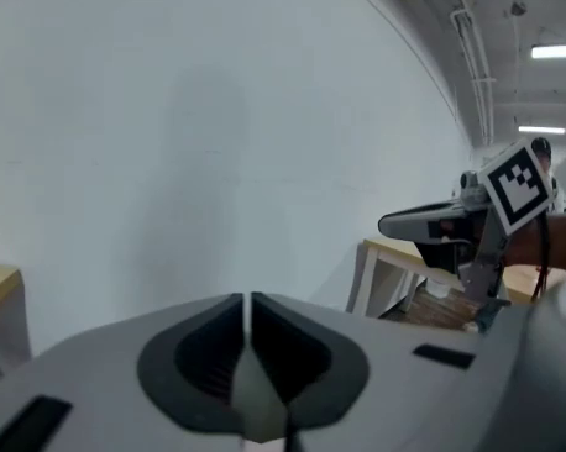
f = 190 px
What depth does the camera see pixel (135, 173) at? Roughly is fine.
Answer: 33 cm.
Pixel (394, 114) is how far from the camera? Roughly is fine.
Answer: 84 cm.
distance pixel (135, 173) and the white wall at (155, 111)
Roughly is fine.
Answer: 15 cm.
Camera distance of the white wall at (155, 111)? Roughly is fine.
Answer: 31 cm.
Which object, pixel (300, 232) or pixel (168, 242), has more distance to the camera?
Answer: Pixel (300, 232).
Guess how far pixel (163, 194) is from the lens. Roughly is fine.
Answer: 38 cm.
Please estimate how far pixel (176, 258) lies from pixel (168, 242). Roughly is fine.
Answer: 5 cm.
